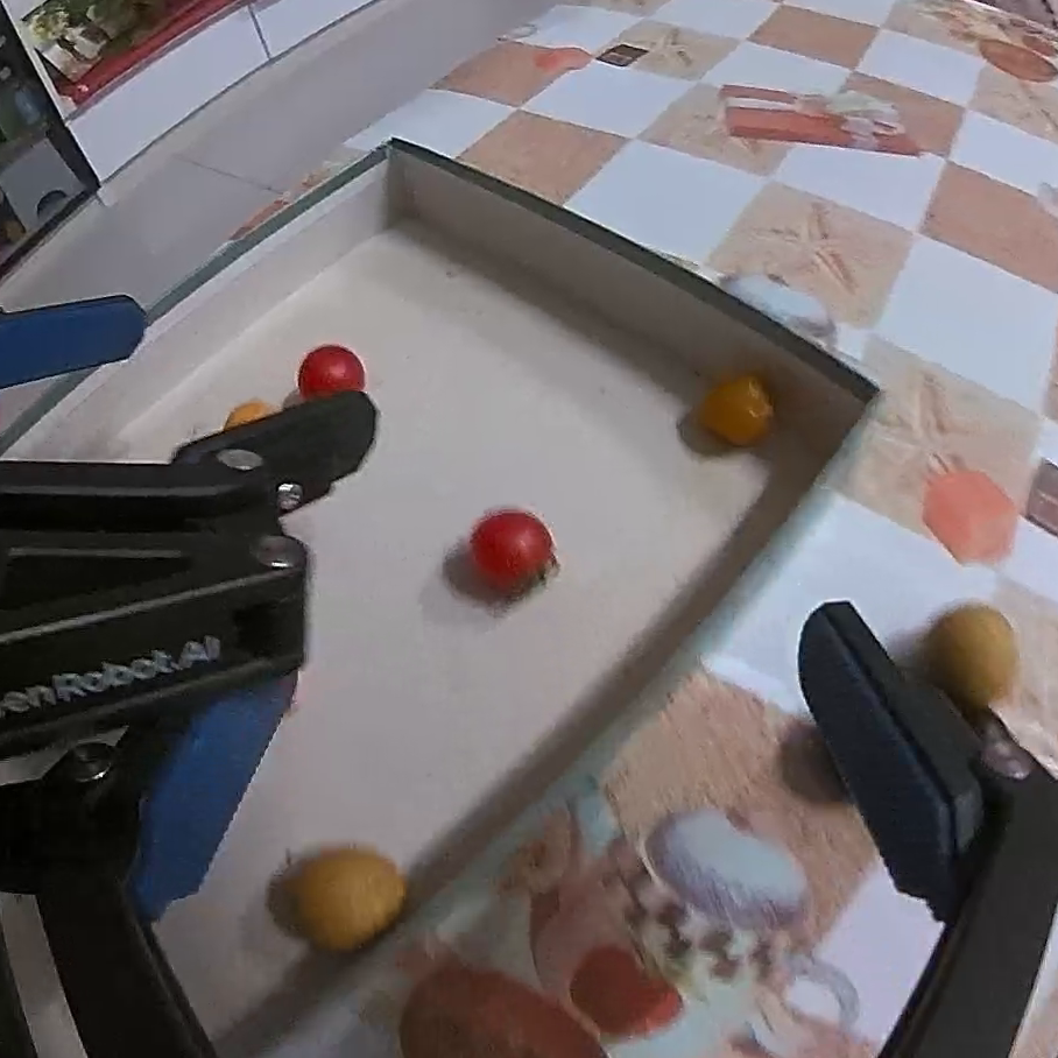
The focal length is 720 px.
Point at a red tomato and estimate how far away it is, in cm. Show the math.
Position in the image: (514, 550)
Endpoints: (476, 569), (547, 528)
Size in the image = √((547 - 476)² + (569 - 528)²) = 82 px
Real size ≈ 2.1 cm
Depth = focal length × real size / size in the image = 720 × 2.1 / 82 = 18.4 cm
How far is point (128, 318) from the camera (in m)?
0.179
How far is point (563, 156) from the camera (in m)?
0.305
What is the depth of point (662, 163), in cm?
29.2
